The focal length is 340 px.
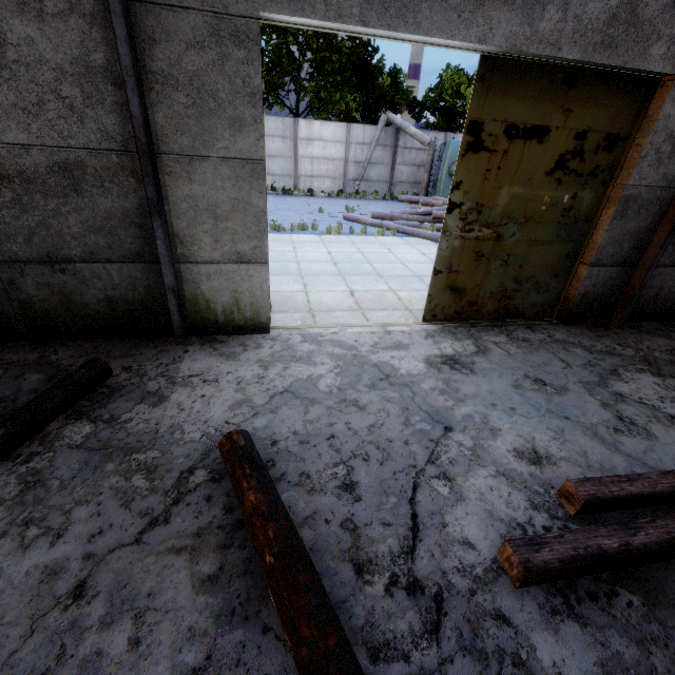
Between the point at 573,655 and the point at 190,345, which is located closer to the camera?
the point at 573,655

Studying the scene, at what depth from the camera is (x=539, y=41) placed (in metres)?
4.14

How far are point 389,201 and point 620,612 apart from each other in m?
19.9

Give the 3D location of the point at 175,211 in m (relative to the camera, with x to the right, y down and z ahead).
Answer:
(-2.08, -1.62, 4.34)

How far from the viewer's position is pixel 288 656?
2111mm

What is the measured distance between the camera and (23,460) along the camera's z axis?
3176 millimetres

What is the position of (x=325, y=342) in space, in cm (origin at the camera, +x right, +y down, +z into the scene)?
(-19, 8, 541)

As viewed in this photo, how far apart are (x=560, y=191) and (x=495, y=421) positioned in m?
3.98

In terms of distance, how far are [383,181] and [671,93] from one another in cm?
1717

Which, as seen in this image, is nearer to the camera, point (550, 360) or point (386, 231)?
point (550, 360)

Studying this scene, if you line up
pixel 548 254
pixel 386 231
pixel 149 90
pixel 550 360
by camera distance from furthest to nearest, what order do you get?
pixel 386 231 > pixel 548 254 > pixel 550 360 > pixel 149 90

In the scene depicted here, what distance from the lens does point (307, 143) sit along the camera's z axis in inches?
747

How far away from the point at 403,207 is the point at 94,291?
54.6 feet

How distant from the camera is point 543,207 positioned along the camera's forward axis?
550 cm

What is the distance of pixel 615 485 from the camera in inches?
122

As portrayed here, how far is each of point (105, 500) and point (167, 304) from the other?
282 cm

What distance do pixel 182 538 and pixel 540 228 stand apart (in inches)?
256

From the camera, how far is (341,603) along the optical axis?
237cm

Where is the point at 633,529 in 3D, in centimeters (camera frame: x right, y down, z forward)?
(242, 158, 276)

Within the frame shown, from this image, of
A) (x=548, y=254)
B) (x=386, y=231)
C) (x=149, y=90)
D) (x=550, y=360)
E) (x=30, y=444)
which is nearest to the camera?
(x=30, y=444)

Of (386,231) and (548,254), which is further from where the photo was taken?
(386,231)

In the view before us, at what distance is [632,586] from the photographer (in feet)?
8.53

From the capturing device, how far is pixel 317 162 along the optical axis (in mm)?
19531
